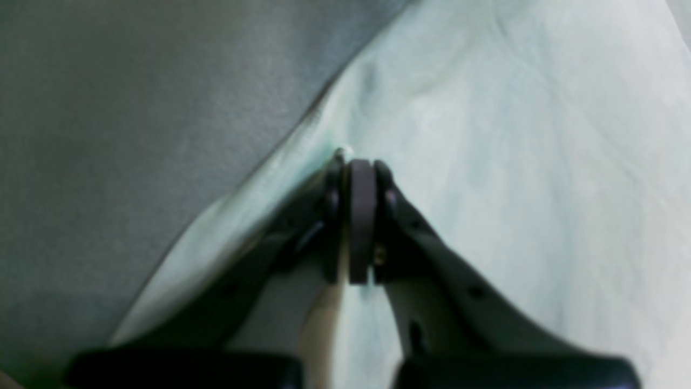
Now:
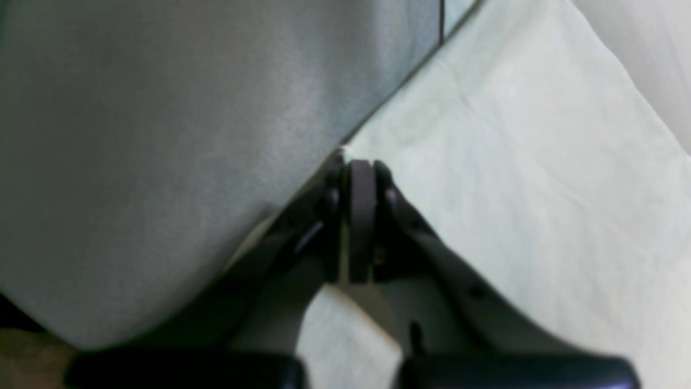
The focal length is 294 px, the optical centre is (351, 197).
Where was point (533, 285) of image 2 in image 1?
[571, 274]
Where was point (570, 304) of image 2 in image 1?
[612, 295]
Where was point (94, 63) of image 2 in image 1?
out of view
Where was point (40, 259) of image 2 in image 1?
out of view
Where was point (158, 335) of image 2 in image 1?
on the gripper
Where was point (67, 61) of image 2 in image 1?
out of view
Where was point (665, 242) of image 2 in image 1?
out of view
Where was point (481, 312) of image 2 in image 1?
on the gripper
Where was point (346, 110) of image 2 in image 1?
[331, 38]
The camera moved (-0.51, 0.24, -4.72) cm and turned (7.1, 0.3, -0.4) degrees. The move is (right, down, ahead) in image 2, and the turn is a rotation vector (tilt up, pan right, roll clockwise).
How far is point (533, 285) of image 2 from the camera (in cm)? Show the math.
Same point in image 1: (571, 274)
Lens distortion: small
Without the rotation = (571, 274) rotated by (-7.1, -0.3, 0.4) degrees = (577, 316)
Disparity in x = 577 - 533 = 44 px
Pixels from centre = 577 - 351 = 226 px
Depth = (focal length * move right - pixels from centre * move ahead) / disparity = (294 * (-0.51) - 226 * (-4.72)) / 44 = (-149.94 - (-1066.72)) / 44 = 916.78 / 44 = 20.8 cm
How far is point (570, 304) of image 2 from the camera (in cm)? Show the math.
Same point in image 1: (612, 295)
Lens distortion: small
Without the rotation = (612, 295) rotated by (-7.1, -0.3, 0.4) degrees = (622, 339)
Disparity in x = 622 - 570 = 52 px
Pixels from centre = 622 - 351 = 271 px
Depth = (focal length * move right - pixels from centre * move ahead) / disparity = (294 * (-0.51) - 271 * (-4.72)) / 52 = (-149.94 - (-1279.12)) / 52 = 1129.18 / 52 = 21.7 cm
